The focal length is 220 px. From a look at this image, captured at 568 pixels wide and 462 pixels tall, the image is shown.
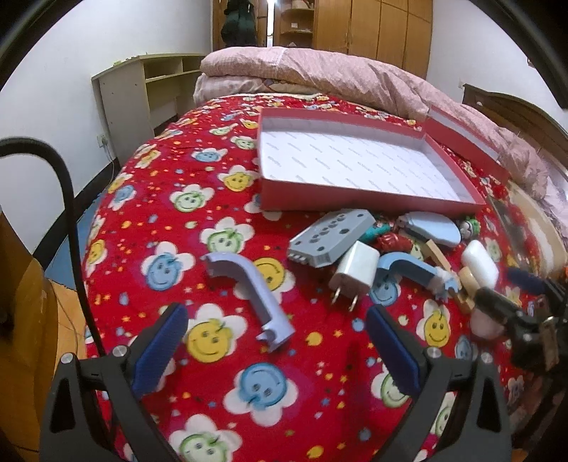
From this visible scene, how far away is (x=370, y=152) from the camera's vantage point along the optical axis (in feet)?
0.844

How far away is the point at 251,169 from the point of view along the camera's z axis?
0.711ft

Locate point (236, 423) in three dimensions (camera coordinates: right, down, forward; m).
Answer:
(-0.021, 0.100, 0.089)

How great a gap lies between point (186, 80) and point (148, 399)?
7.439 ft

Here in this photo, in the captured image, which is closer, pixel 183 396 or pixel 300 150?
pixel 183 396

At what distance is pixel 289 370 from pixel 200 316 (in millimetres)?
64

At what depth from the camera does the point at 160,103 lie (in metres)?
1.407

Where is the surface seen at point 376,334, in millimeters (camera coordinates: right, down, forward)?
(50, 45, 93)

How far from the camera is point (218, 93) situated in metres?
0.651

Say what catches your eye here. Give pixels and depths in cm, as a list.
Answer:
- red box [354,203]: 17.2 cm

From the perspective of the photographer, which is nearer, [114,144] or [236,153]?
[236,153]

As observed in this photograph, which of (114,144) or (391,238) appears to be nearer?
(391,238)

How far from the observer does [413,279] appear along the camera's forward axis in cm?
14.3

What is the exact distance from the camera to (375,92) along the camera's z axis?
596mm

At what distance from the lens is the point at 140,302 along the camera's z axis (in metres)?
0.125

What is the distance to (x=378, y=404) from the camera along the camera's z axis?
9.5 centimetres

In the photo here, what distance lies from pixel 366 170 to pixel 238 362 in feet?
0.757

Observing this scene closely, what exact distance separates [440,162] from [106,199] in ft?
1.535
